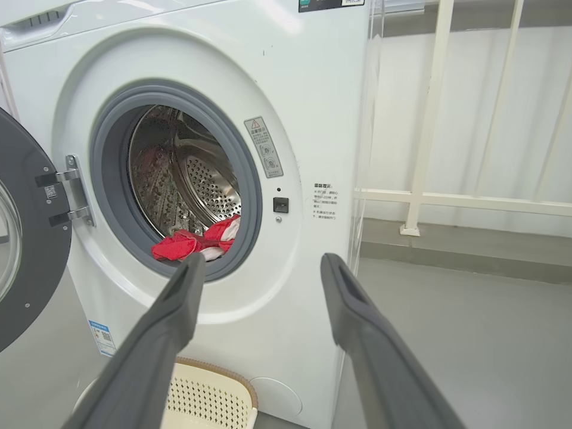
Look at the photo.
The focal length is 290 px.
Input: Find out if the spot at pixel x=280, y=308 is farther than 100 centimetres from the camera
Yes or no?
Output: No
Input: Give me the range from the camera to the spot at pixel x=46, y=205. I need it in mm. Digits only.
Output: 440
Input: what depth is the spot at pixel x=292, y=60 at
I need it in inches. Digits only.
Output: 12.5
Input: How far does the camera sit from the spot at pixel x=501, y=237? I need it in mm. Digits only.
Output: 1160
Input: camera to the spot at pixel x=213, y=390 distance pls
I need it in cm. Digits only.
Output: 52.6
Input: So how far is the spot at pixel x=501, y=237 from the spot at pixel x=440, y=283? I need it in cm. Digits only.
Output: 36.3
